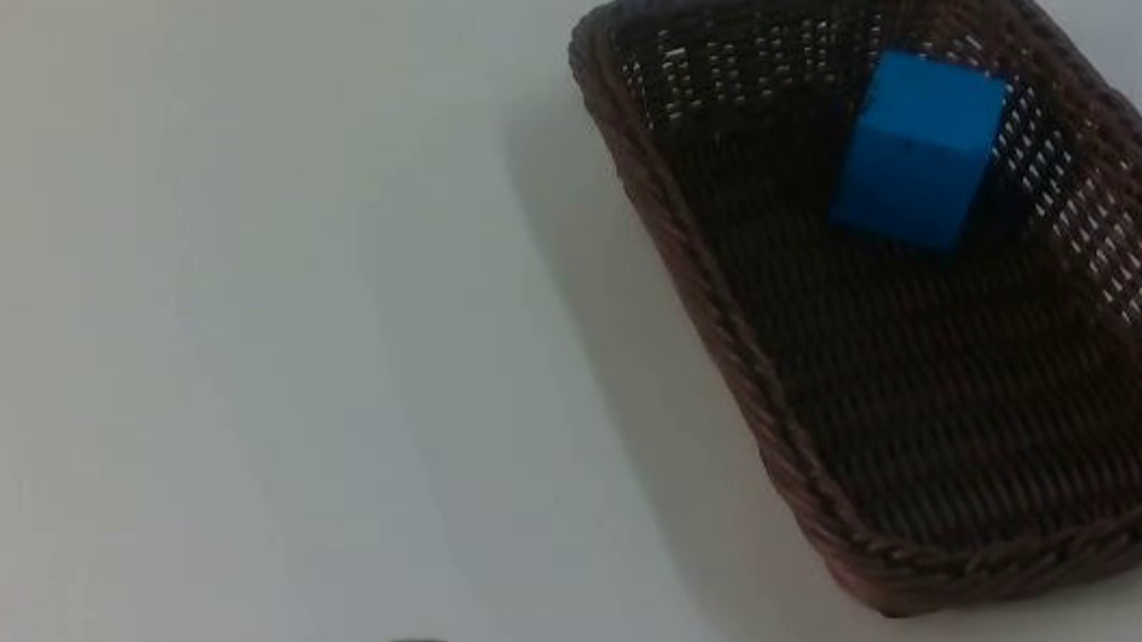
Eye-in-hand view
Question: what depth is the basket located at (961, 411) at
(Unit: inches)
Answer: 18.8in

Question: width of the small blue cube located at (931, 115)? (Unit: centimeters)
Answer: 4.8cm

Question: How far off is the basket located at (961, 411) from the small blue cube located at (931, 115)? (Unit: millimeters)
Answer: 112mm

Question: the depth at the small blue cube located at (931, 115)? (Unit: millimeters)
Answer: 497mm

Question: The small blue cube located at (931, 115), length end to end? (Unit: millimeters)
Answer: 69mm

